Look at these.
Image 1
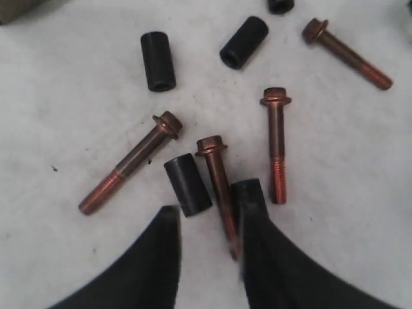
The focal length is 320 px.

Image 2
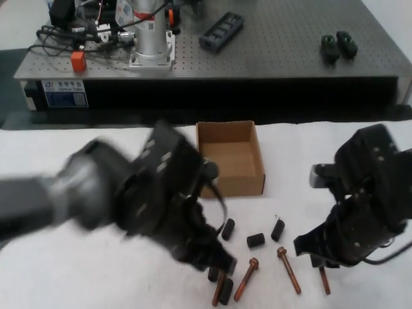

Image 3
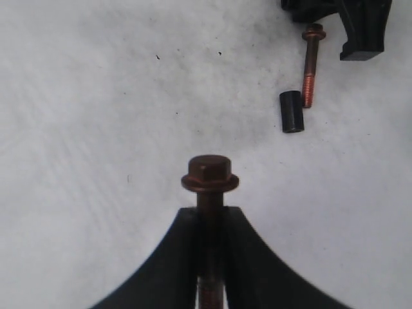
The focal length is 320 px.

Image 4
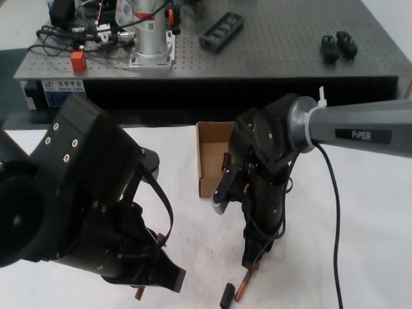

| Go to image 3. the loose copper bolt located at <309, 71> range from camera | 279 mm |
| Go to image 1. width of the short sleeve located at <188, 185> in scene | 18 mm |
